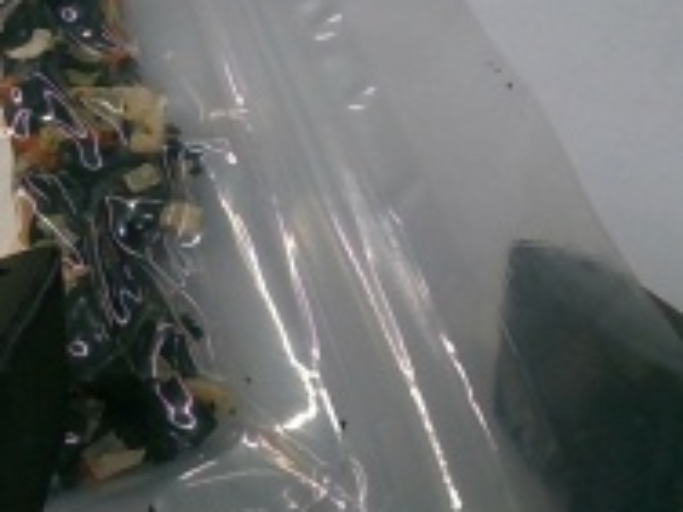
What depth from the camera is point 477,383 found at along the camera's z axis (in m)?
0.096

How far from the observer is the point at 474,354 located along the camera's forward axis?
9.8 cm

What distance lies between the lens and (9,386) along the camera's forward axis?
2.68 inches

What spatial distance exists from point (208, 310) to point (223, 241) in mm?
15

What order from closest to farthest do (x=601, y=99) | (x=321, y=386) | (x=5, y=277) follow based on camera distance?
(x=5, y=277)
(x=321, y=386)
(x=601, y=99)

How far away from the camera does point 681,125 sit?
13.7cm

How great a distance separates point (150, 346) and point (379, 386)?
31 mm

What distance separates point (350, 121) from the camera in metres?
0.145

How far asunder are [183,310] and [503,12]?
0.088m

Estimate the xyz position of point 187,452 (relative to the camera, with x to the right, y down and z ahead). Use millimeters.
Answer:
(-20, 26, 102)

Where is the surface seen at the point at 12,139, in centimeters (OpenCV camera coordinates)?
(-5.5, -1.9, 12.5)

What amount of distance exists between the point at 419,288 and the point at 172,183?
42 mm

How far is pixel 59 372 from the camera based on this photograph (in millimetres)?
83

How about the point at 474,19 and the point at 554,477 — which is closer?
the point at 554,477

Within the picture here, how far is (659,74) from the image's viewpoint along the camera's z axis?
0.471ft

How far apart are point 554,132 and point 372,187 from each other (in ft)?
0.106

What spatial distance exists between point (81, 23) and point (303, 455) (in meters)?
0.088

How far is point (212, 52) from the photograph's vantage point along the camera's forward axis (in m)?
0.154

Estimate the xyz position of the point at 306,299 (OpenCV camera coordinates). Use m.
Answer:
(-0.006, 0.007, 0.125)

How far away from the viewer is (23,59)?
0.135 metres

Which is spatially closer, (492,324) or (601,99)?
(492,324)

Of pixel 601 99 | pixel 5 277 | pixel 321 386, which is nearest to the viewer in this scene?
pixel 5 277
